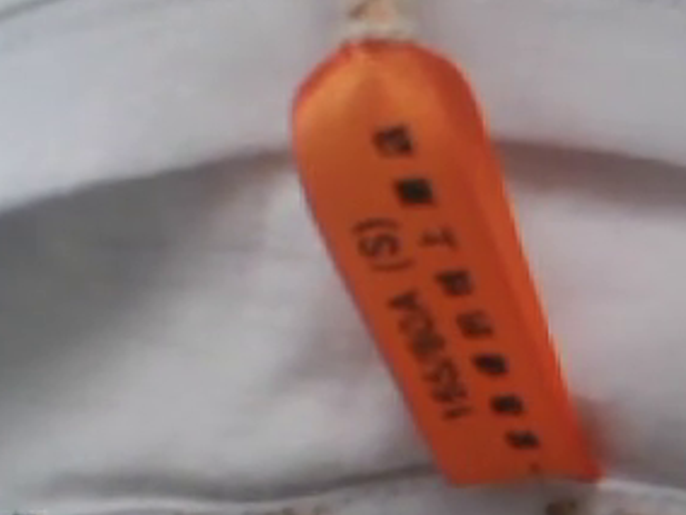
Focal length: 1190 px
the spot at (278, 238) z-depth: 12.0 cm.
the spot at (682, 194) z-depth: 11.1 cm.
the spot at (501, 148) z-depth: 11.3 cm.
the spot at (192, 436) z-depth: 12.9 cm.
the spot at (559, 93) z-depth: 10.9 cm.
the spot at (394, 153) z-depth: 9.6 cm.
